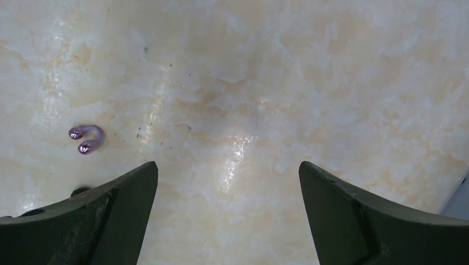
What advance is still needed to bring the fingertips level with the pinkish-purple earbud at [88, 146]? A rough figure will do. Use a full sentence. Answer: Projected onto the approach axis, the distance from the fingertips to the pinkish-purple earbud at [88, 146] comes to 6 cm.
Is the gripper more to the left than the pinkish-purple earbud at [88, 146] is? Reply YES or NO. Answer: NO
